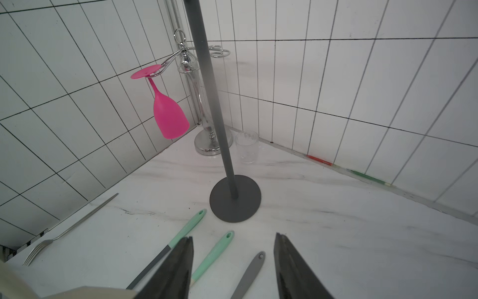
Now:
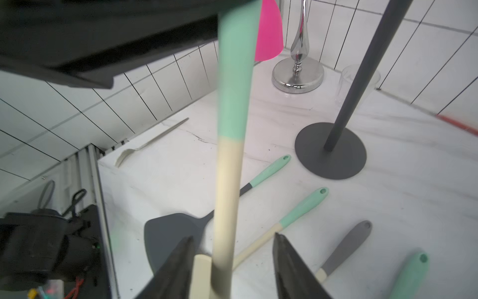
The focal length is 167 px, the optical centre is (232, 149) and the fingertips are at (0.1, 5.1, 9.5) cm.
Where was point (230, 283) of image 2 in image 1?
out of view
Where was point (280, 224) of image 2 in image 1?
[193, 277]
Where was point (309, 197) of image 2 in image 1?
[218, 244]
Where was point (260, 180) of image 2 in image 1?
[178, 239]
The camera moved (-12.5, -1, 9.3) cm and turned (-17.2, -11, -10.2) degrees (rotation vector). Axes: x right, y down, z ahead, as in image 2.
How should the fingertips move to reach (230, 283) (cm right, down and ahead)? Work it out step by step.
Same point in image 1: out of view, so can't triangulate
Depth ≈ 9.4 cm
Right of the camera ≈ -0.1 cm
Down from the camera ≈ 7.0 cm
Offset = (right, down, depth) - fingertips = (-0.1, 7.0, 9.4) - (0.1, 5.1, 9.5) = (-0.2, 1.9, -0.1) cm
Would the fingertips close on that exact spot? maybe
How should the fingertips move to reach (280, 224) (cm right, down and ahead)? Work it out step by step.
Same point in image 1: (193, 277)
Lens distortion: small
Corrected for the turn = (193, 277) rotated by (17.2, 11, 10.2) degrees = (215, 204)
Parallax in x = 215 - 280 = -65 px
Pixels from centre = 215 - 232 = -17 px
Depth = (focal length × move right - pixels from centre × move ahead) / parallax = (167 × (-12.5) - (-17) × 9.3) / (-65) = (-2087.5 - (-158.1)) / (-65) = -1929.4 / (-65) = 29.7 cm
Right of the camera ≈ 8.6 cm
Down from the camera ≈ 12.4 cm
Offset = (right, down, depth) - fingertips = (8.6, 12.4, 29.7) - (0.1, 5.1, 9.5) = (8.5, 7.3, 20.2) cm
Would the fingertips close on that exact spot? no
